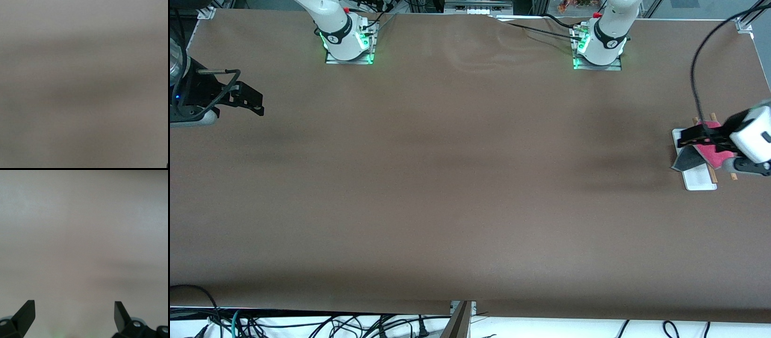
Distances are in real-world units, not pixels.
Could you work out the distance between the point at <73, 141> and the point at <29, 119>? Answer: They're about 9.5 cm apart.
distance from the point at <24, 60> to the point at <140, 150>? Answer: Close to 28.4 cm.
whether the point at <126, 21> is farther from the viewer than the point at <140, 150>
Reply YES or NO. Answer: NO
